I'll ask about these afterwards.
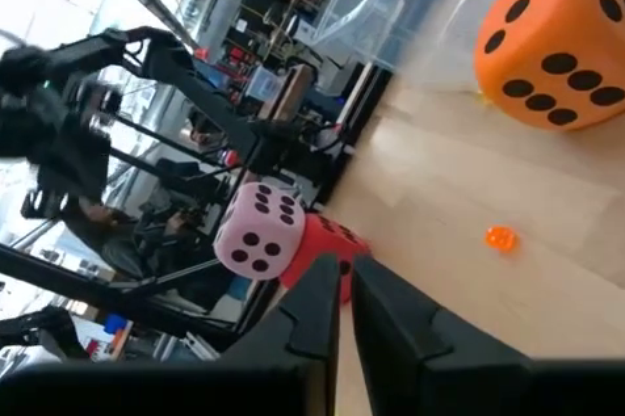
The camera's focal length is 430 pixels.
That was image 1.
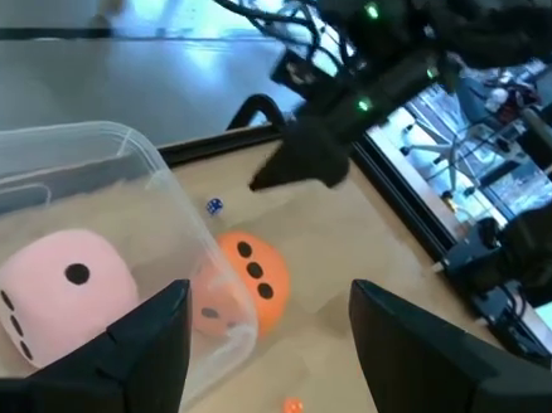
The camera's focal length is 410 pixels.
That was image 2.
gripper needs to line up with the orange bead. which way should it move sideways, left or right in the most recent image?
right
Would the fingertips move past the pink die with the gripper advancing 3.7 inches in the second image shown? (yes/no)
No.
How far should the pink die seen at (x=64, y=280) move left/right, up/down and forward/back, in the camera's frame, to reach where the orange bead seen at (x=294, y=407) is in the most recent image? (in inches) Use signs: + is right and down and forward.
7.1, 5.7, 5.0
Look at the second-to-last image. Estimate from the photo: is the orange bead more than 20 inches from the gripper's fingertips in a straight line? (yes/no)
No.
